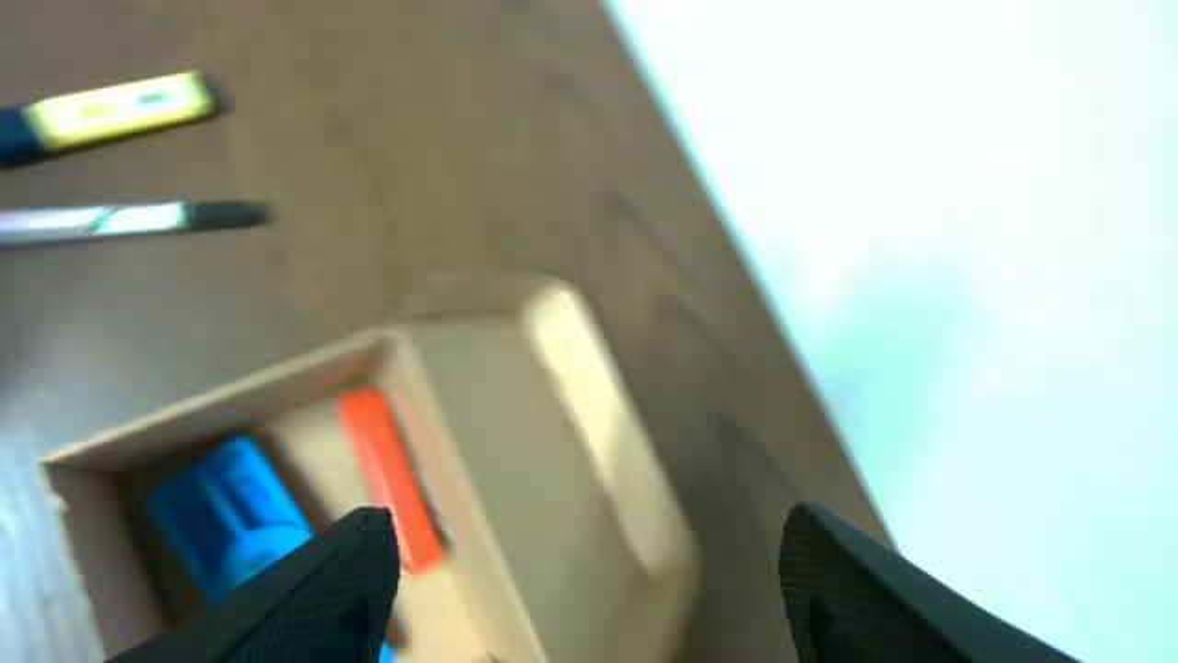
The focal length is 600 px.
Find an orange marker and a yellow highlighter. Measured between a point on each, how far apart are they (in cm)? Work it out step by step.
Orange marker: at (365, 413), depth ~ 33.1 cm
Yellow highlighter: at (56, 126), depth ~ 31.6 cm
Difference across the image ~ 22.3 cm
Depth difference = 33.1 - 31.6 = 1.5 cm
Straight-line distance = sqrt(difference across the image**2 + depth difference**2) = sqrt(22.3**2 + 1.5**2) = 22.4 cm
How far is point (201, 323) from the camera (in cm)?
33.4
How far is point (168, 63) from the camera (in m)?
0.362
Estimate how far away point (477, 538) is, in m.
0.282
